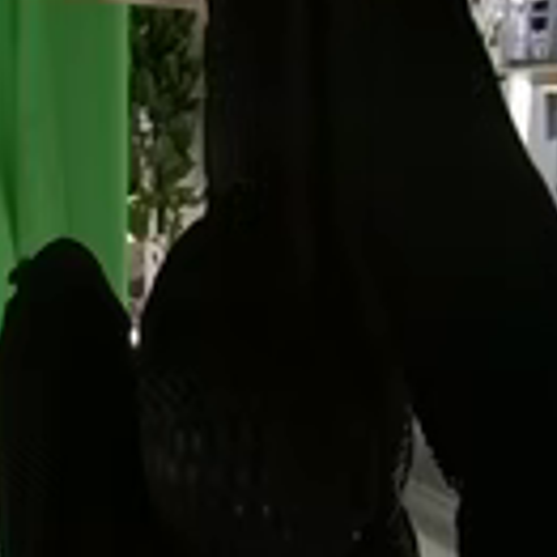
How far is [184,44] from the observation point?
2.720 m

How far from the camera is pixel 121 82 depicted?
1.327 meters

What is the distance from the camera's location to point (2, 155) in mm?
1153

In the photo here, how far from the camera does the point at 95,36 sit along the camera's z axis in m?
1.303

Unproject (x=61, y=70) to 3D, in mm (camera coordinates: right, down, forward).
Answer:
(-613, -333, 1287)

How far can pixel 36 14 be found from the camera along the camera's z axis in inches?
47.21

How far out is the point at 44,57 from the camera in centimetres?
122.7

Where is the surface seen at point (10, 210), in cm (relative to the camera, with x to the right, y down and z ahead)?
(-70.8, -10.3, 118.1)

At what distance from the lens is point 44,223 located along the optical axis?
1252mm

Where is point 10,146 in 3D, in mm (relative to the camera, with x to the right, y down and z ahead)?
(-702, -196, 1172)

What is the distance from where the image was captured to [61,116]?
1290 mm

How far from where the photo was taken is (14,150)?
1.182m
